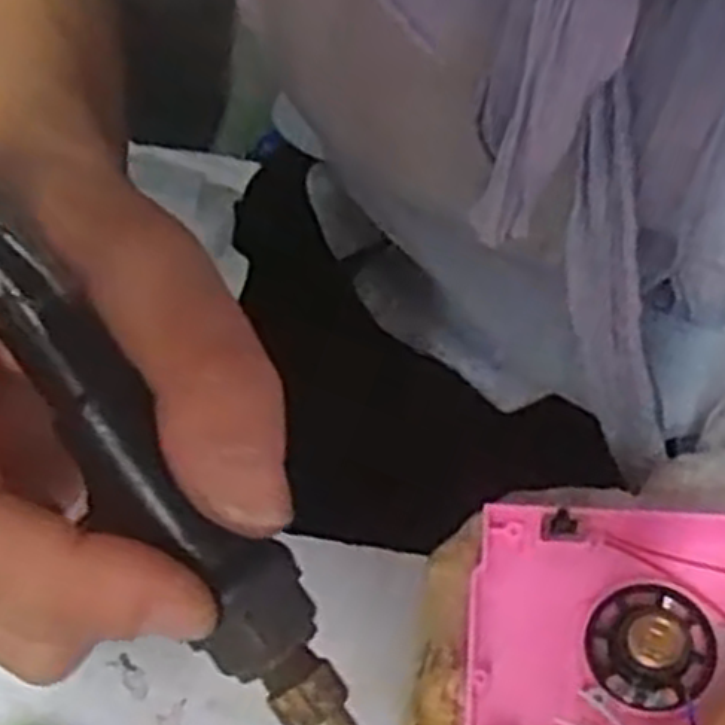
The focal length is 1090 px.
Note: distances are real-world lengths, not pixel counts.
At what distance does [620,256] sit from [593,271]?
1.1cm

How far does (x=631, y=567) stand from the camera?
0.244 metres

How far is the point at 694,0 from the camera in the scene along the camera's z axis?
228 mm

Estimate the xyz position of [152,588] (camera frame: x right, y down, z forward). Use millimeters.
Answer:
(-32, 35, 165)

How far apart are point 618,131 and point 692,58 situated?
0.020m

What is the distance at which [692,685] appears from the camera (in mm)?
226

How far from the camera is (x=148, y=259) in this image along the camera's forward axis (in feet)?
0.636

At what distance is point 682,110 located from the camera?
23.6cm

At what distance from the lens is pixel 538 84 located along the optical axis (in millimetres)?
215

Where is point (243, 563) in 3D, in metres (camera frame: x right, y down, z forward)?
(-0.020, 0.033, 0.179)

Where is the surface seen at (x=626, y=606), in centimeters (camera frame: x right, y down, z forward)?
(5.8, 5.4, 23.4)

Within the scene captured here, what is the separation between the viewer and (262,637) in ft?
0.581

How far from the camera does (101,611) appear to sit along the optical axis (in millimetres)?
163

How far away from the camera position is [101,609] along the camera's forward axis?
163 millimetres
